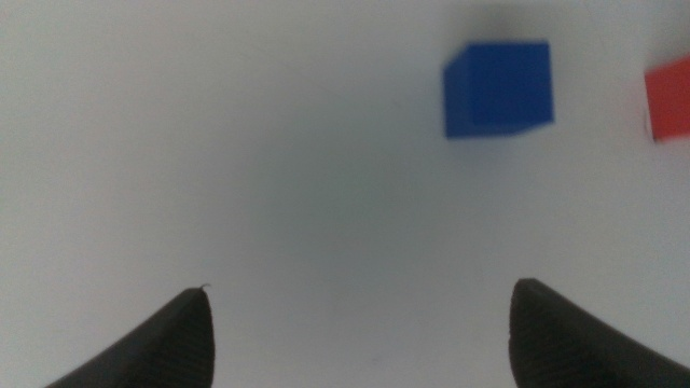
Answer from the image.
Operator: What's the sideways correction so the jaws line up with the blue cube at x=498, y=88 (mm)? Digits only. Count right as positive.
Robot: 81
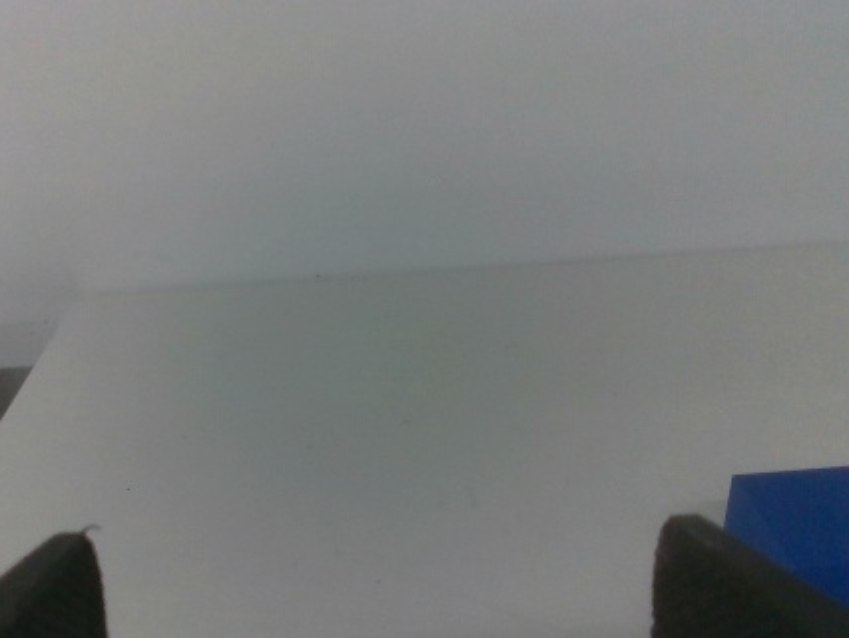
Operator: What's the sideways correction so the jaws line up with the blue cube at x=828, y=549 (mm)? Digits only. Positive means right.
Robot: 147
